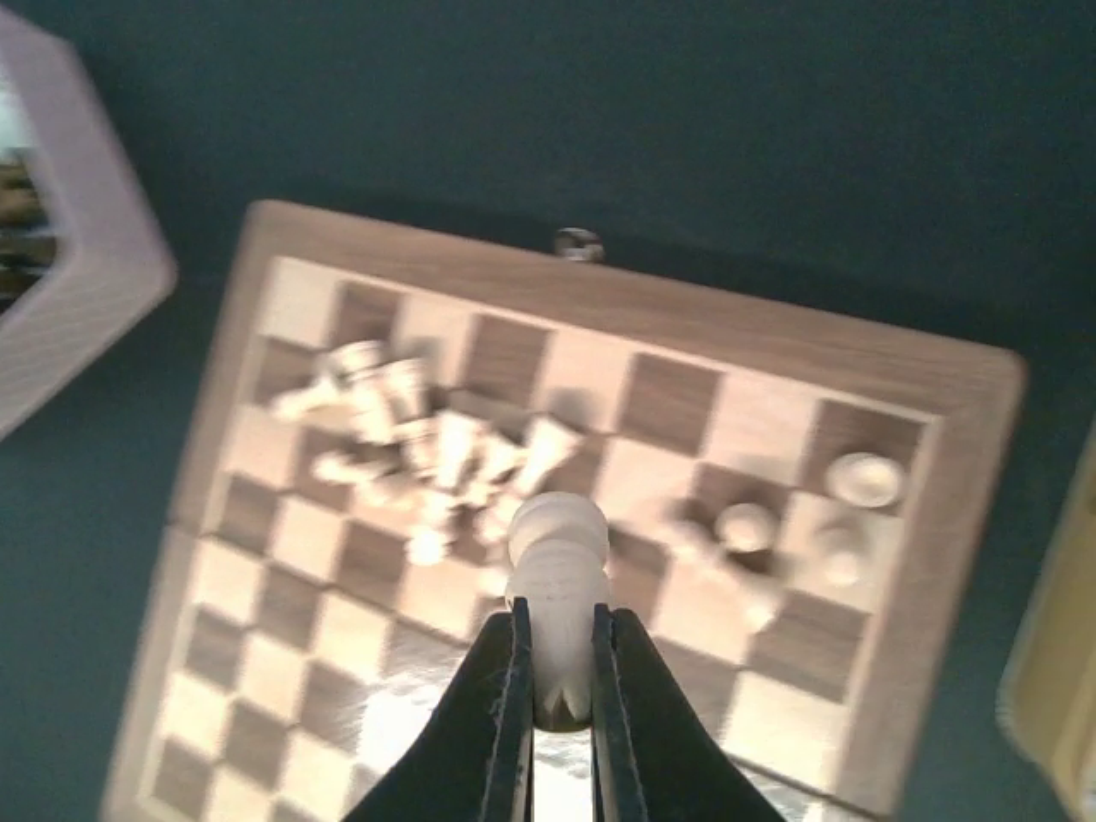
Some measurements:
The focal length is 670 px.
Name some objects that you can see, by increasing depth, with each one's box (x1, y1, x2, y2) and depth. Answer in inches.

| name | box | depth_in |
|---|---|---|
| beige container | [998, 426, 1096, 822] | 7.2 |
| wooden chessboard | [106, 204, 1022, 822] | 10.5 |
| white plastic bin | [0, 9, 175, 438] | 11.8 |

